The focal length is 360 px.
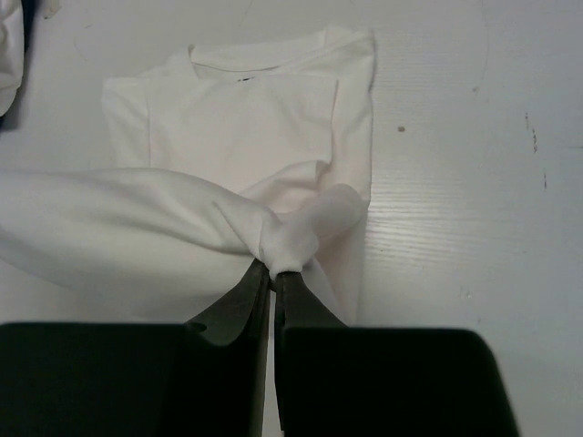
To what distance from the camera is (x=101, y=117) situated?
407 millimetres

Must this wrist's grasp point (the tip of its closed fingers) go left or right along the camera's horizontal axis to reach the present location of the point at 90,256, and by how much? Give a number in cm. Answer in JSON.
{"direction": "left", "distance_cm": 8.3}

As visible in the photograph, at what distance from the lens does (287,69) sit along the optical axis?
0.362m

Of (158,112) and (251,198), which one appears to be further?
(158,112)

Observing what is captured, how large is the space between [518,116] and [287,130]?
207 mm

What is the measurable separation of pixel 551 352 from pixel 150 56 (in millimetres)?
484

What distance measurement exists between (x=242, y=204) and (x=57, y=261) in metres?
0.088

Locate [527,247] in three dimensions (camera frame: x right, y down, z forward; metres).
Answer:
(0.194, 0.019, 0.291)

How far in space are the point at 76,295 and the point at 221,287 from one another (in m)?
0.304

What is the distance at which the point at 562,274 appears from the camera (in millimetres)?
282

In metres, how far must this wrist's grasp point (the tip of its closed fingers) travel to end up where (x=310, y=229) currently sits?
0.022

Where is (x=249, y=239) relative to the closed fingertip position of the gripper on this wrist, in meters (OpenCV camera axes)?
(-0.012, -0.010, 0.001)

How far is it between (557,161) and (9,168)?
58.1 centimetres

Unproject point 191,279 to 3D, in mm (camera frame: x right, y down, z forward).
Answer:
(-45, 25, 159)

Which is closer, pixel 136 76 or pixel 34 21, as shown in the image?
pixel 136 76

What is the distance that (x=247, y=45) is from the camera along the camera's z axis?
376mm

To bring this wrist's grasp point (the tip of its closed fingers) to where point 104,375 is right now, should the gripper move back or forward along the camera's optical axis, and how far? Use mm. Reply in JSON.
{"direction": "back", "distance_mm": 119}

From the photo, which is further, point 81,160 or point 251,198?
point 81,160

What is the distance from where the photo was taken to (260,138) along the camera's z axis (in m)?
0.358

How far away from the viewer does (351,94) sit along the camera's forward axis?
0.343 meters

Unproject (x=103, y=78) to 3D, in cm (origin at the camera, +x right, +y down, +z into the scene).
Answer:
(-22.1, -17.1, 41.5)

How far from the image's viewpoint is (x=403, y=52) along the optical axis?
1.106 feet

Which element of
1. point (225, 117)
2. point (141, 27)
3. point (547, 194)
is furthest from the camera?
point (141, 27)

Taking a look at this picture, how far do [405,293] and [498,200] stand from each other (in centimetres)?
11.1

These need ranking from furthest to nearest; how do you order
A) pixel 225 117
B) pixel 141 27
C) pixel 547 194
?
pixel 141 27, pixel 225 117, pixel 547 194

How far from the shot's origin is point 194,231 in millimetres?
162

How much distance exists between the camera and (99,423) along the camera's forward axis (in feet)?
0.092
